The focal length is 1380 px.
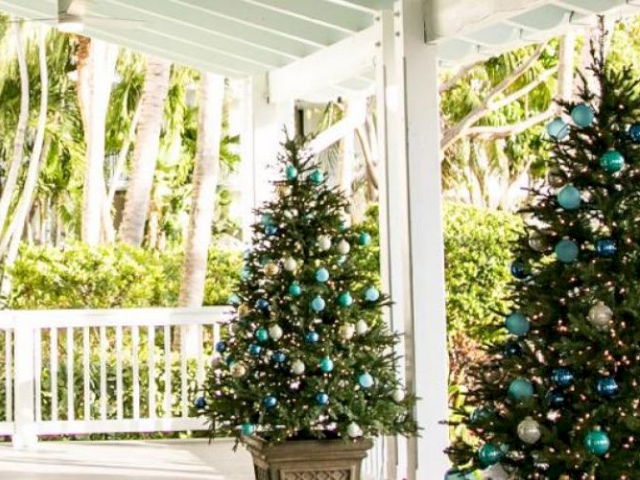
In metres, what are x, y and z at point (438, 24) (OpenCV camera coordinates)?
(0.42, -0.78, 5.11)

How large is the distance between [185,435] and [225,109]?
12.5 meters

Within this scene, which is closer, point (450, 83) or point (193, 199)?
point (193, 199)

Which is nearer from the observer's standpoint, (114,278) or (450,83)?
(114,278)

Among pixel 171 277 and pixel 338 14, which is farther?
pixel 171 277

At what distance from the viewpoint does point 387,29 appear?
5.31 m

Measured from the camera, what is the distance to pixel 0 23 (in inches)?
576

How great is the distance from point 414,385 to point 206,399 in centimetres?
125

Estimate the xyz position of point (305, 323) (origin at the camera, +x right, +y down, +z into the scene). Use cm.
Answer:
(-6, 34, 578)

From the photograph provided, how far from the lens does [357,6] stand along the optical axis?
556 cm

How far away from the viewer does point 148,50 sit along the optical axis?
7.93m

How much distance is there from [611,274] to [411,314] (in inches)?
77.8

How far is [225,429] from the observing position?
593cm

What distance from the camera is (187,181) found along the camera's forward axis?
1767 centimetres

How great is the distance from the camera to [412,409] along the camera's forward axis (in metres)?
5.31

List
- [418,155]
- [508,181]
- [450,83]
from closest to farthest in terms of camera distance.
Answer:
[418,155]
[450,83]
[508,181]

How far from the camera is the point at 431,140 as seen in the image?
16.9ft

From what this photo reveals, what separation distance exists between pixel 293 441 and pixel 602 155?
2738mm

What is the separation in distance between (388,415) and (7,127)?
12.2m

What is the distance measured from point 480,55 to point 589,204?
2.57m

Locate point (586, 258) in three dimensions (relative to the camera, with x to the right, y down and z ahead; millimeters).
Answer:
(613, 44, 3367)

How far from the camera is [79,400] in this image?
8610 mm

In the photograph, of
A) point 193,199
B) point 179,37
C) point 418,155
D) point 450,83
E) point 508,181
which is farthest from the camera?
point 508,181
